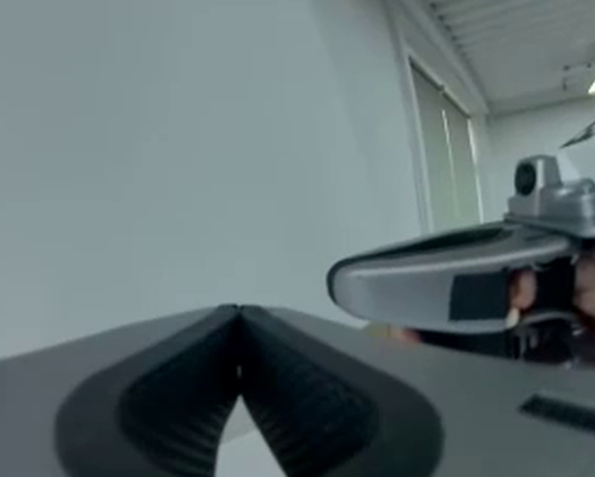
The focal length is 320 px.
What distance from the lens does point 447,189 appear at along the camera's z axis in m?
3.179

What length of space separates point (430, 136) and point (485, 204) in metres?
2.220

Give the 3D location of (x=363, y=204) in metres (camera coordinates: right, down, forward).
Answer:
(0.242, -0.119, 1.177)

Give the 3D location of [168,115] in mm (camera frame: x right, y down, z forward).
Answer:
(-246, -229, 540)

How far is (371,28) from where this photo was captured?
1.362m

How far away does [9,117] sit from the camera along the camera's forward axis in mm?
326

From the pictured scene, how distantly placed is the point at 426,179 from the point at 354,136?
31.65 inches

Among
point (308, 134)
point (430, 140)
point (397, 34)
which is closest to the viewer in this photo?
point (308, 134)

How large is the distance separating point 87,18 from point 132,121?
0.212 meters

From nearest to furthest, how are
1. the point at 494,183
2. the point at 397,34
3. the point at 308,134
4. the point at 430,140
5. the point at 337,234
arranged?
the point at 308,134, the point at 337,234, the point at 397,34, the point at 430,140, the point at 494,183

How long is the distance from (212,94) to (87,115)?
11.22 inches

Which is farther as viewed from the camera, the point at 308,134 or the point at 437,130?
the point at 437,130

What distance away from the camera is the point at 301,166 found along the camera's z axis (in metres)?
0.877

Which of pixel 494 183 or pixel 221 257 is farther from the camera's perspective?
pixel 494 183

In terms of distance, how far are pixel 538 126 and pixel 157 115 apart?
5.489 m

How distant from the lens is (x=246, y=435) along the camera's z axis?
1.830ft

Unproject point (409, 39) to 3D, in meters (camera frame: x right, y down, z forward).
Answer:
(0.936, -1.484, 2.132)

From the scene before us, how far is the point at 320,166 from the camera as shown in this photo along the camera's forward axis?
3.133 feet

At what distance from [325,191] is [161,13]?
668mm

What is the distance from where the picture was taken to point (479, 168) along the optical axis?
179.69 inches

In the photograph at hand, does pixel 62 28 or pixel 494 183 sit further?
pixel 494 183

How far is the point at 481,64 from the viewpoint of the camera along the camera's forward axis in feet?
10.991

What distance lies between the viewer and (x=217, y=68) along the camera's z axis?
0.627 m
